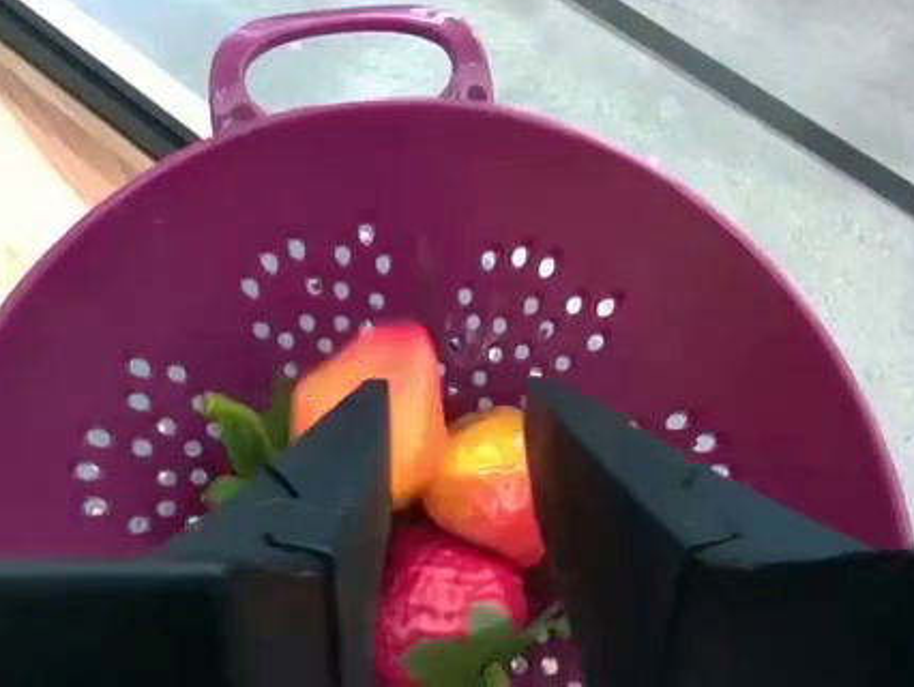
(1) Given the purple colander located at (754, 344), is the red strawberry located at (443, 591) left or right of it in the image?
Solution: left
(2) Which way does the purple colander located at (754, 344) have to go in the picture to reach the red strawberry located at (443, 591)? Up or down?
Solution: down
